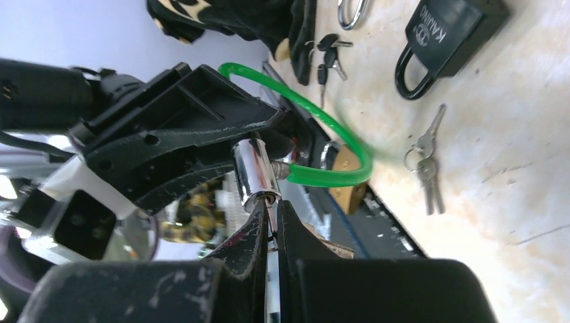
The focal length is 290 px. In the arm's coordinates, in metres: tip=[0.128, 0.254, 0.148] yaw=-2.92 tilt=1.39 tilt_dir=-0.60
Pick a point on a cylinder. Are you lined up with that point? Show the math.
Cylinder: at (258, 186)
Going straight down, the gripper lands at: (484, 193)
Offset right in the picture ~ 0.002 m
Offset up in the picture ~ 0.009 m
Picture right, in the arm's axes = (cos(yaw), sin(yaw)) = (cos(-2.92), sin(-2.92)) = (-0.976, -0.220)
Picture up, in the arm's axes = (-sin(yaw), cos(yaw)) = (0.220, -0.976)
Move = offset right * picture right + offset up * picture up = 0.002 * (-0.976, -0.220) + 0.009 * (0.220, -0.976) = (0.000, -0.009) m
Goal = tip + move = (0.128, 0.254) + (0.000, -0.009) = (0.128, 0.245) m
Distance to move = sqrt(0.000**2 + (-0.009)**2) = 0.009 m
Lined up (within 0.02 m)? 0.009 < 0.02, so yes
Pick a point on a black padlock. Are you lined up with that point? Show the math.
Black padlock: at (452, 25)
Going straight down, the gripper lands at: (484, 193)
Offset right in the picture ~ -0.001 m
Offset up in the picture ~ 0.102 m
Picture right, in the arm's axes = (cos(yaw), sin(yaw)) = (cos(-2.92), sin(-2.92)) = (-0.976, -0.220)
Picture up, in the arm's axes = (-sin(yaw), cos(yaw)) = (0.220, -0.976)
Move = offset right * picture right + offset up * picture up = -0.001 * (-0.976, -0.220) + 0.102 * (0.220, -0.976) = (0.023, -0.099) m
Goal = tip + move = (0.128, 0.254) + (0.023, -0.099) = (0.151, 0.155) m
Distance to move = sqrt(0.023**2 + (-0.099)**2) = 0.102 m
Lined up (within 0.02 m)? 0.102 >= 0.02, so no
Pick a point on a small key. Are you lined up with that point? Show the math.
Small key: at (331, 54)
Going straight down, the gripper lands at: (484, 193)
Offset right in the picture ~ -0.208 m
Offset up in the picture ~ 0.146 m
Picture right, in the arm's axes = (cos(yaw), sin(yaw)) = (cos(-2.92), sin(-2.92)) = (-0.976, -0.220)
Picture up, in the arm's axes = (-sin(yaw), cos(yaw)) = (0.220, -0.976)
Move = offset right * picture right + offset up * picture up = -0.208 * (-0.976, -0.220) + 0.146 * (0.220, -0.976) = (0.235, -0.097) m
Goal = tip + move = (0.128, 0.254) + (0.235, -0.097) = (0.363, 0.157) m
Distance to move = sqrt(0.235**2 + (-0.097)**2) = 0.254 m
Lined up (within 0.02 m)? 0.254 >= 0.02, so no
